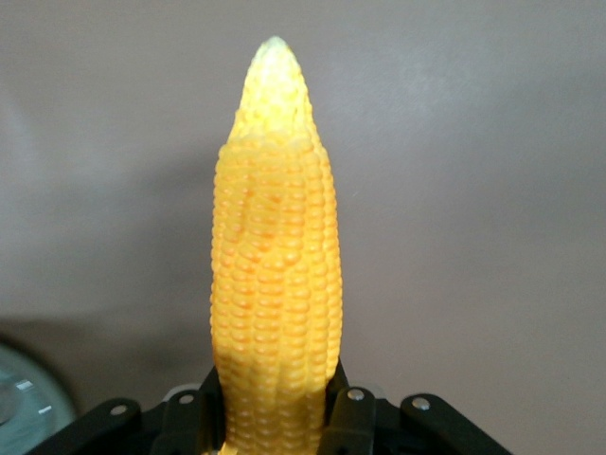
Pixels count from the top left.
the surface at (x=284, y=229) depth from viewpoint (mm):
111
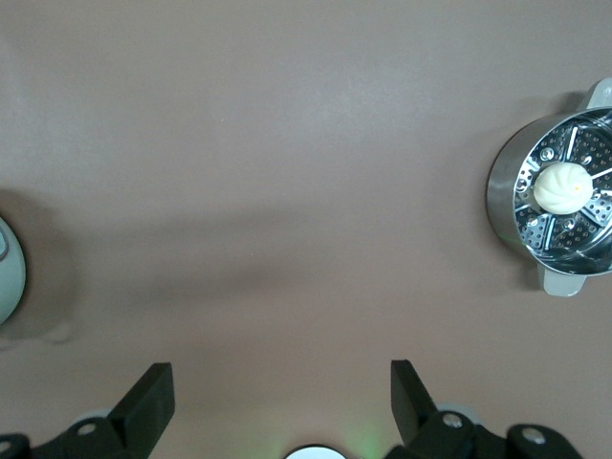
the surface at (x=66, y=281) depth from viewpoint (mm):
606
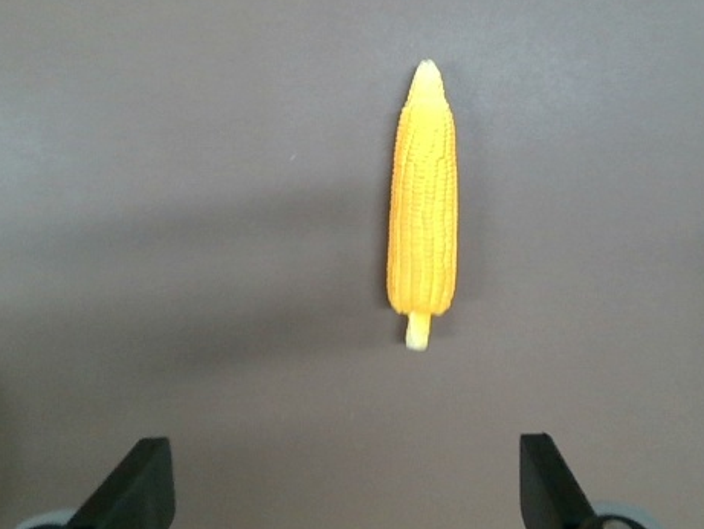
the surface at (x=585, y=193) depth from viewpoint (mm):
430
